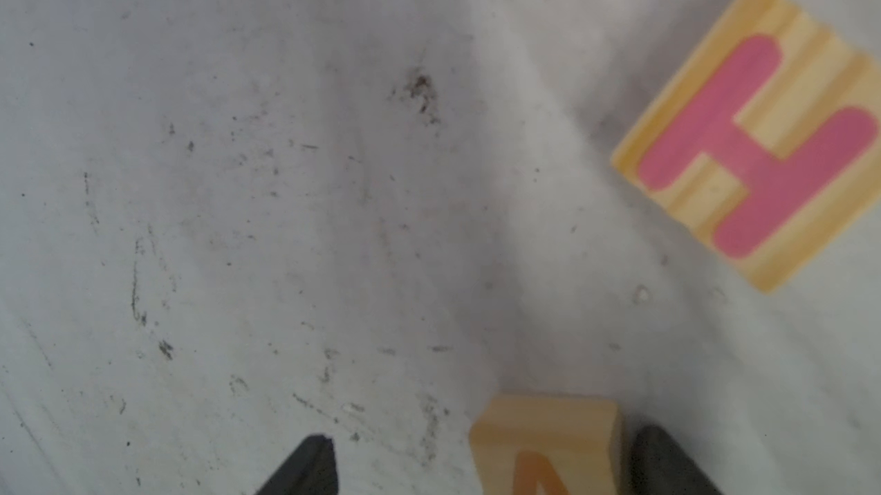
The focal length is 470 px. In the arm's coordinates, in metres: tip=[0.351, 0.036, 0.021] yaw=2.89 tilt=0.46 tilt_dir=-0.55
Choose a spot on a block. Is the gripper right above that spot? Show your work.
Block: at (550, 487)
Spot straight below the gripper: (487, 451)
Error right in the image ~ 0.013 m
Error up in the image ~ -0.003 m
Image right, in the arm's axes = (cos(yaw), sin(yaw)) = (cos(2.89), sin(2.89)) = (-0.969, 0.249)
Image up, in the arm's axes = (-sin(yaw), cos(yaw)) = (-0.249, -0.969)
Move = error right * image right + error up * image up = 0.013 * (-0.969, 0.249) + (-0.003) * (-0.249, -0.969) = (-0.012, 0.006) m
New position = tip + move = (0.351, 0.036) + (-0.012, 0.006) = (0.339, 0.042) m
Length of the move = sqrt((-0.012)**2 + 0.006**2) = 0.013 m
Lined up (within 0.02 m)? 0.013 < 0.02, so yes
